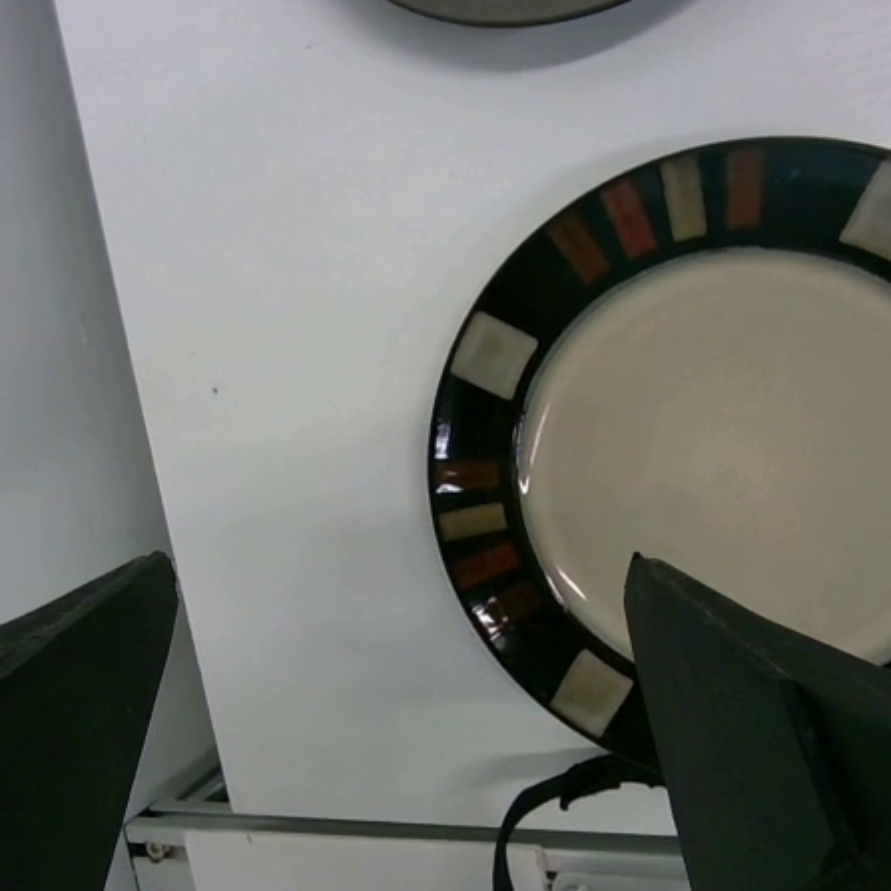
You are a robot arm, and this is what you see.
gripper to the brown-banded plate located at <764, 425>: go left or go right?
right
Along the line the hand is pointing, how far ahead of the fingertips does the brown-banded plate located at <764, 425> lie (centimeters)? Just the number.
10.9
